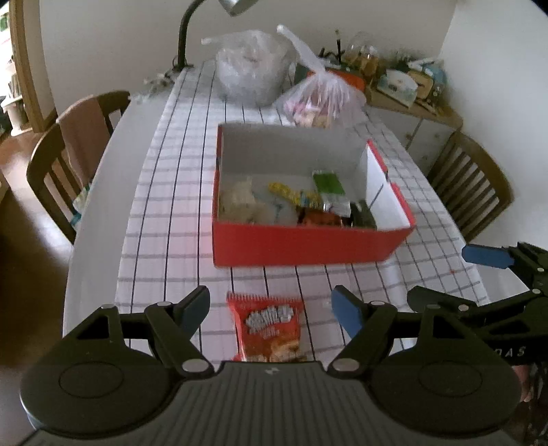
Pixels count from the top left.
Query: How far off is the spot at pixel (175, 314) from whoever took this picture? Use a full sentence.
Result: The z-distance from the camera to the spot at pixel (175, 314) is 9.6 cm.
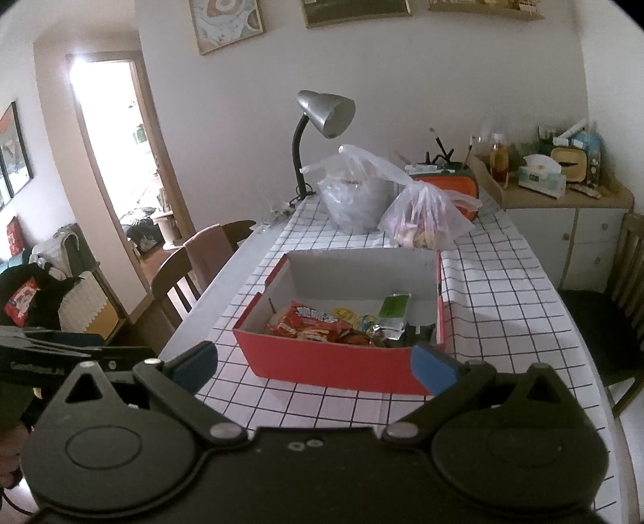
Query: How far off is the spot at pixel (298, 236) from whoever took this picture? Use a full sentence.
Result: The z-distance from the camera to the spot at pixel (298, 236) is 86.4 cm.
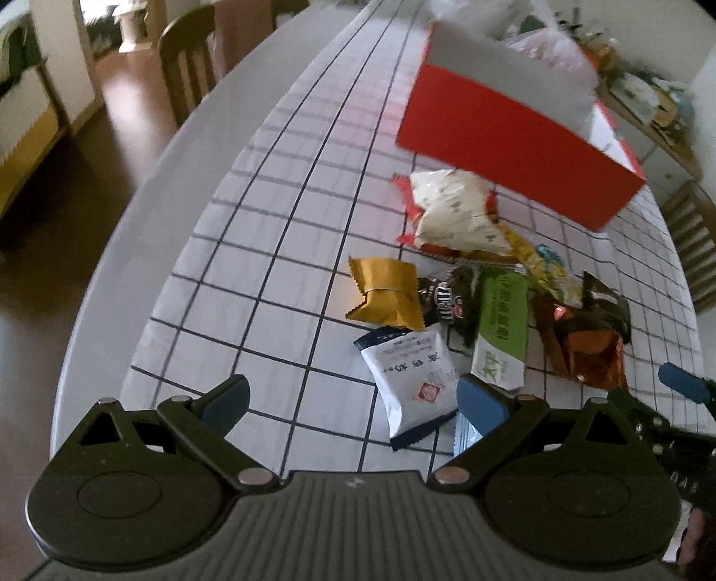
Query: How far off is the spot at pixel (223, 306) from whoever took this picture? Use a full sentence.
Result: The z-distance from the camera to the spot at pixel (223, 306) is 22.3 cm.
